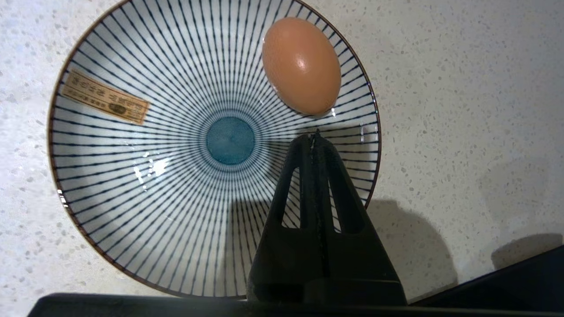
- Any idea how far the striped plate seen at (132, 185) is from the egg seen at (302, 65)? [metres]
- 0.119 m
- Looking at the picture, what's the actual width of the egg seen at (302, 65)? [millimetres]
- 42 mm
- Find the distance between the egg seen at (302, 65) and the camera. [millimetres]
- 160 mm
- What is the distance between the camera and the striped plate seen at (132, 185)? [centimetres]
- 16.5 cm
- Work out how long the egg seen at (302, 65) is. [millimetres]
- 60 mm
